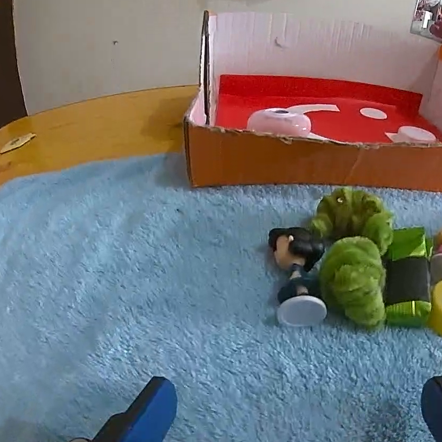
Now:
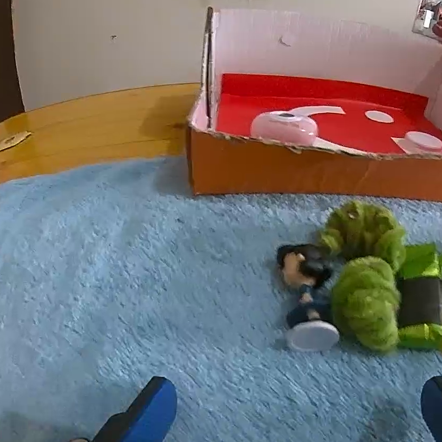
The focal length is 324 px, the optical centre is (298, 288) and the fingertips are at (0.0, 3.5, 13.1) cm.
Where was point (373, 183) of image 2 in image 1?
[363, 173]
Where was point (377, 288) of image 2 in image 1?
[363, 265]
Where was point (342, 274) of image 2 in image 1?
[329, 253]
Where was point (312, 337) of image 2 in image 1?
[301, 311]
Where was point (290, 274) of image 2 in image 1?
[281, 256]
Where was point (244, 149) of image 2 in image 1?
[238, 141]
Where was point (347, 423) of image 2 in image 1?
[336, 395]
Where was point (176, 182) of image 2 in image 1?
[176, 177]
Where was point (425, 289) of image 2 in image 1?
[412, 269]
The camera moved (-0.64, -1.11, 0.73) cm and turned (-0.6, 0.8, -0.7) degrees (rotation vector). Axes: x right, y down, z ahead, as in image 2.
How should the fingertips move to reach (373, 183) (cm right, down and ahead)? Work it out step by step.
In image 1: (363, 173)
Lens distortion: small
Corrected for the turn = (363, 173) rotated by (0.6, -0.8, 0.7) degrees = (360, 170)
Disparity in x = 360 − 373 = -13 px
Pixels from centre = 360 − 298 = 62 px
Depth = (focal length × move right − pixels from centre × move ahead) / disparity = (324 × (-0.64) − 62 × 0.73) / (-13) = (-207.36 − 45.26) / (-13) = -252.62 / (-13) = 19.4 cm
Right of the camera ≈ 4.8 cm
Down from the camera ≈ -6.7 cm
From the fingertips = (right, down, depth) − fingertips = (4.8, -6.7, 19.4) − (0.0, 3.5, 13.1) = (4.8, -10.2, 6.3) cm
Between the fingers? no
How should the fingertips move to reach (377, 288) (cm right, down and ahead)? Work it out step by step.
In image 1: (363, 265)
Lens distortion: small
Corrected for the turn = (363, 265) rotated by (0.6, -0.8, 0.7) degrees = (359, 262)
Disparity in y = 262 − 288 = -26 px
Pixels from centre = 262 − 288 = -26 px
Depth = (focal length × move down − pixels from centre × move ahead) / disparity = (324 × (-1.11) − (-26) × 0.73) / (-26) = (-359.64 − (-18.98)) / (-26) = -340.66 / (-26) = 13.1 cm
Right of the camera = (x − centre x) × depth / focal length = (377 − 298) × 13.1 / 324 = 3.2 cm
Down from the camera = (y − centre y) × depth / focal length = (288 − 288) × 13.1 / 324 = 0.0 cm
From the fingertips = (right, down, depth) − fingertips = (3.2, 0.0, 13.1) − (0.0, 3.5, 13.1) = (3.2, -3.5, 0.0) cm
Between the fingers? no
